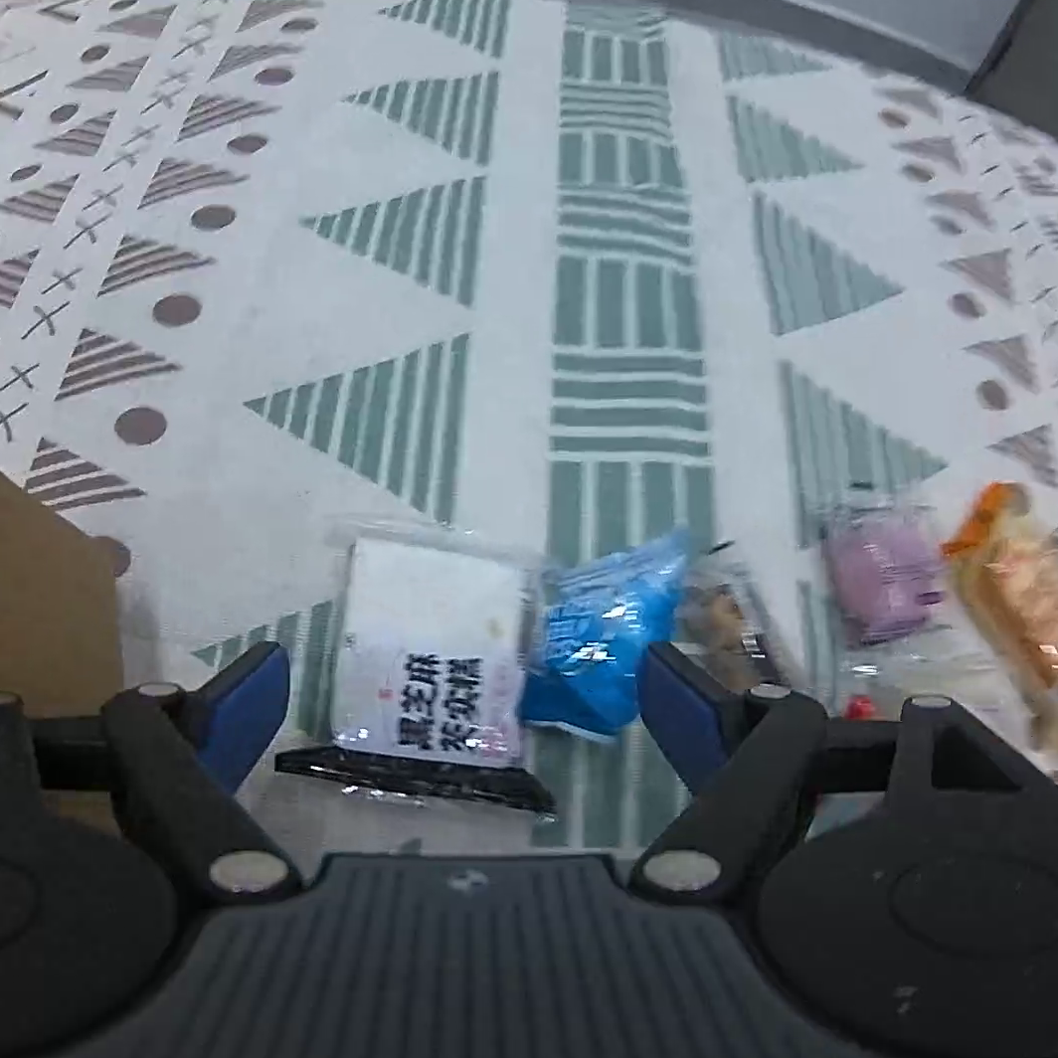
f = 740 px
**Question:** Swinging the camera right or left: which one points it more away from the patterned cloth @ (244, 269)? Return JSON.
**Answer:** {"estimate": "right"}

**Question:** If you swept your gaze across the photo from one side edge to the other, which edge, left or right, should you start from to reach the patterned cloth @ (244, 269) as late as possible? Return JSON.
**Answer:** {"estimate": "right"}

